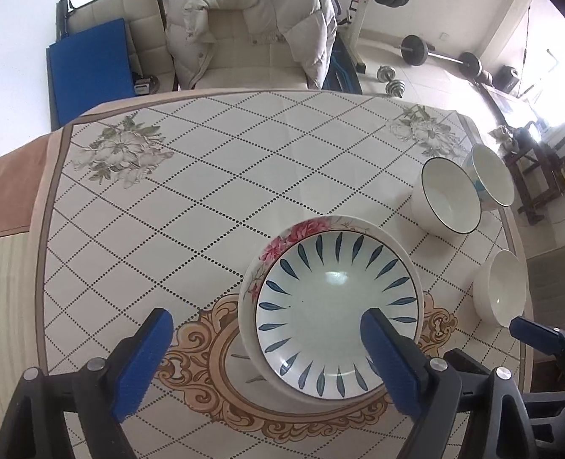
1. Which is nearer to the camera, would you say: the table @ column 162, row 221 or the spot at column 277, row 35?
table @ column 162, row 221
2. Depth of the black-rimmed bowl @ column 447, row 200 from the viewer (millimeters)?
351
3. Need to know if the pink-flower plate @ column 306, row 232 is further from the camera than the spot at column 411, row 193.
no
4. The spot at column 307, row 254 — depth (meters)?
0.279
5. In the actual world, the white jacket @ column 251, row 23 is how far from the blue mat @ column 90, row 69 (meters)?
0.565
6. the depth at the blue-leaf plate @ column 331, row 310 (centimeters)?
27.2
